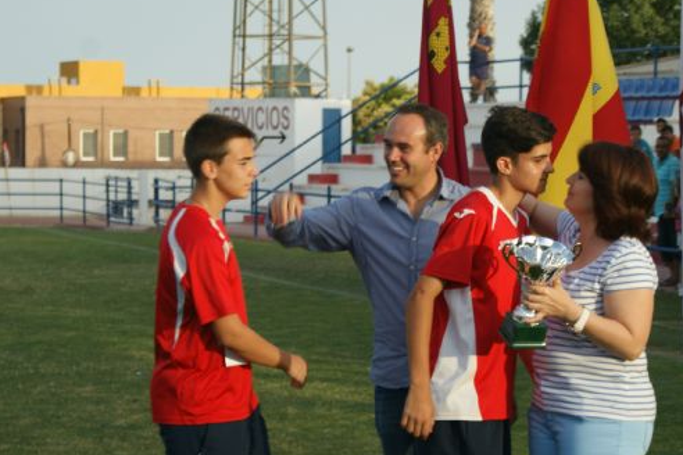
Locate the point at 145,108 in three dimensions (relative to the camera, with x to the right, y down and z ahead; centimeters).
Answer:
(-895, -540, 7391)

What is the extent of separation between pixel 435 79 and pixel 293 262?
1742 cm

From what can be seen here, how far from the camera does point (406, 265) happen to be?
18.2 feet

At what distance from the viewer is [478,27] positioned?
1378 inches

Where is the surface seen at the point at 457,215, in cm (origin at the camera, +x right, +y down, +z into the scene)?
(37, -4, 511)

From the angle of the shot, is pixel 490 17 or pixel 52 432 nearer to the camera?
pixel 52 432

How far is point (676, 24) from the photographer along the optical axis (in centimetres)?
5876

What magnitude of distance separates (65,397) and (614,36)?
164 feet

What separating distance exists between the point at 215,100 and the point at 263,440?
37972 mm

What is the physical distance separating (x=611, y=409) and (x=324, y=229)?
128 centimetres

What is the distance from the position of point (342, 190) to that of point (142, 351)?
20284 mm

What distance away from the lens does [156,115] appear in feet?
242

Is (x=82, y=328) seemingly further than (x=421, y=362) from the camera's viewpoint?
Yes

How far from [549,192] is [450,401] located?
104 inches

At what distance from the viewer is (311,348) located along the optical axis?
1442 cm

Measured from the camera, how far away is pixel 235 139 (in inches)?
219

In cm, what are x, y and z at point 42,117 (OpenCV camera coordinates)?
(-1307, -482, 7093)

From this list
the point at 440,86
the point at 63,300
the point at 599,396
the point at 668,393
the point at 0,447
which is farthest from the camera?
the point at 63,300

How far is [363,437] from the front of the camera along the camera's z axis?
9941 millimetres

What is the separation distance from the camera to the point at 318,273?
74.7ft

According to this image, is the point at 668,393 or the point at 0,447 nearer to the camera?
the point at 0,447

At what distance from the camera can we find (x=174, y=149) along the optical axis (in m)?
74.6

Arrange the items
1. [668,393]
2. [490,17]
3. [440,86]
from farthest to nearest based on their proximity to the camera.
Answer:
[490,17] → [668,393] → [440,86]
